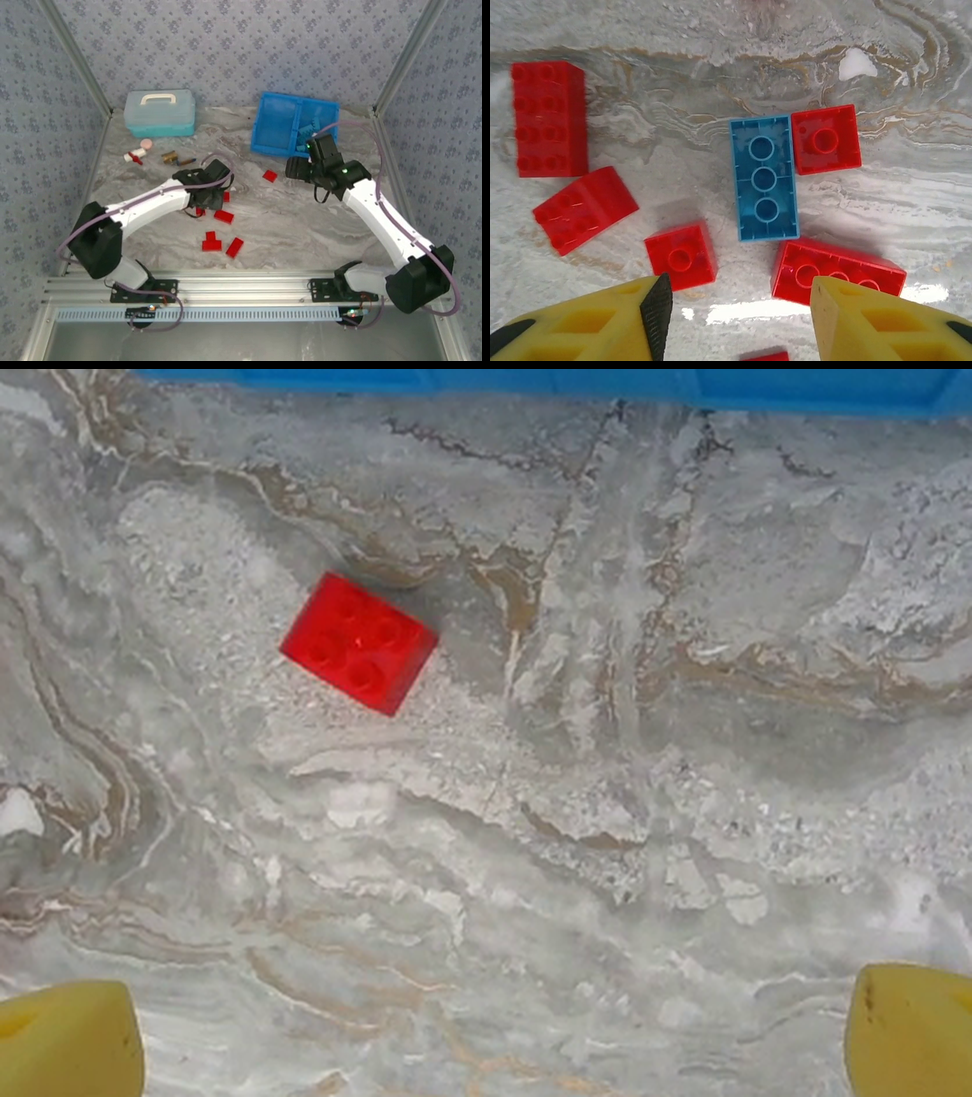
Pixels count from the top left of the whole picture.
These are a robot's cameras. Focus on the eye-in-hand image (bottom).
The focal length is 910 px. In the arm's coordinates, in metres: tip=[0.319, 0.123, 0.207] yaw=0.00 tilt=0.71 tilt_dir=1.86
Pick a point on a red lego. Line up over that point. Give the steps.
Red lego: at (359, 642)
Spot straight below the gripper: (644, 931)
Gap right in the image ≈ -0.083 m
Gap up in the image ≈ 0.091 m
Image right, in the arm's axes = (cos(yaw), sin(yaw)) = (cos(0.00), sin(0.00)) = (1.000, 0.000)
Image up, in the arm's axes = (-sin(yaw), cos(yaw)) = (0.000, 1.000)
Move = gap right × image right + gap up × image up = -0.083 × (1.000, 0.000) + 0.091 × (0.000, 1.000) = (-0.083, 0.091) m
Goal = tip + move = (0.319, 0.123) + (-0.083, 0.091) = (0.236, 0.214) m
Length of the move = √((-0.083)² + 0.091²) = 0.123 m
Lined up to begin with (within 0.02 m)? 0.123 ≥ 0.02, so no
